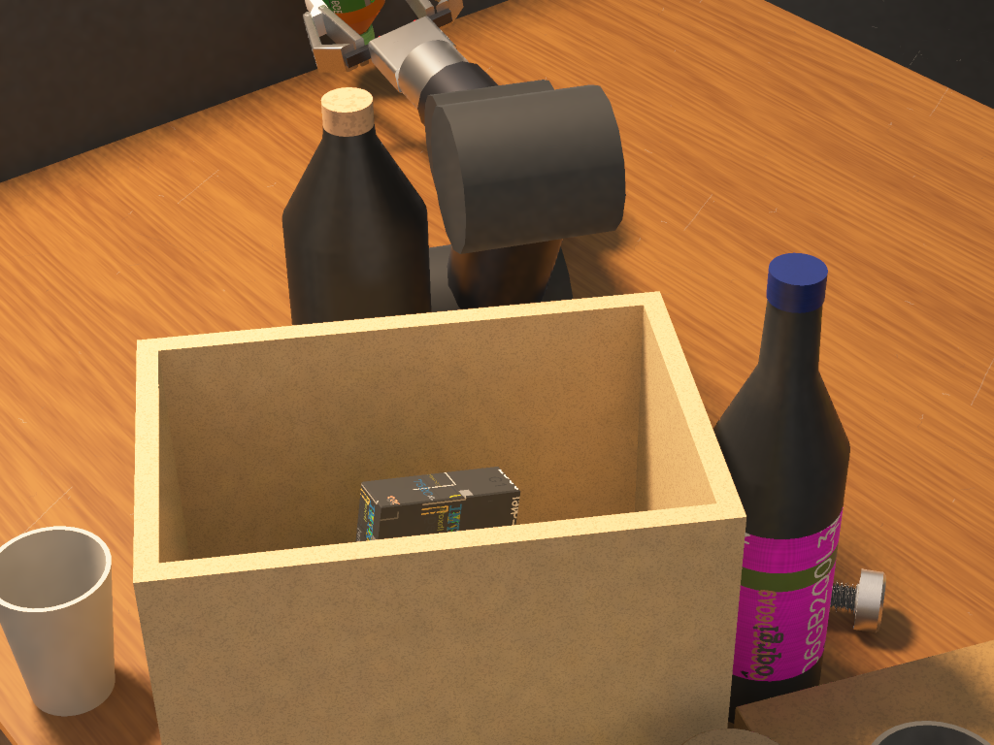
Depth comparison between the bottle at <785, 491> and the surface at <826, 666>: which is farther?

the surface at <826, 666>

Depth to the cup at <66, 633>, please.

1.06 m

Which sits closer to the camera, the surface at <131, 393> or the surface at <284, 53>, in this frame?

the surface at <131, 393>

Is the surface at <199, 132> more than 3 m from where the picture was taken? True or false?

false

